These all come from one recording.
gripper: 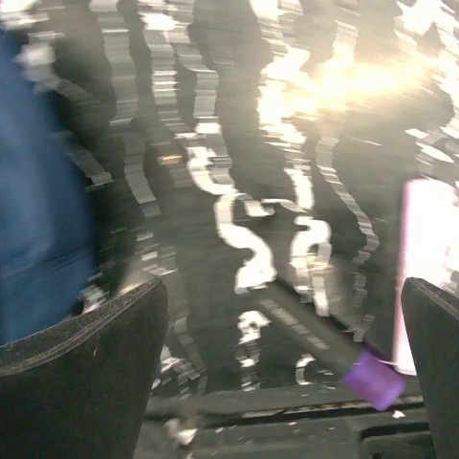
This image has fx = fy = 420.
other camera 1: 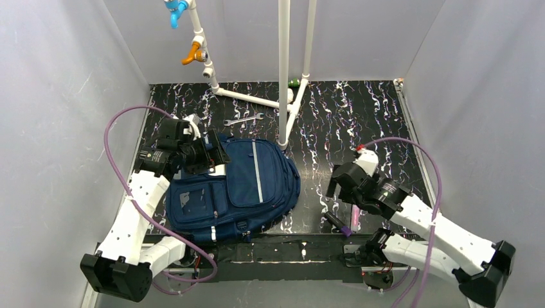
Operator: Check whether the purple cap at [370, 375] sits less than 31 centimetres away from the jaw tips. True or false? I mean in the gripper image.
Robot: True
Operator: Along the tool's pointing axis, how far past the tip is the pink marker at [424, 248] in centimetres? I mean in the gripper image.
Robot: 7.0 centimetres
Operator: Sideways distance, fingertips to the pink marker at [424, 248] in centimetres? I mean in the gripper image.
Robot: 8.8 centimetres right
